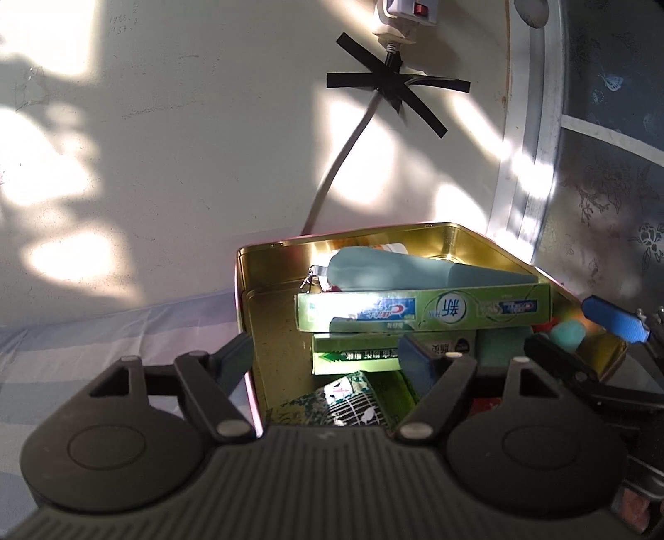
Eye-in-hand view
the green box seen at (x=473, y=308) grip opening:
0.03 metres
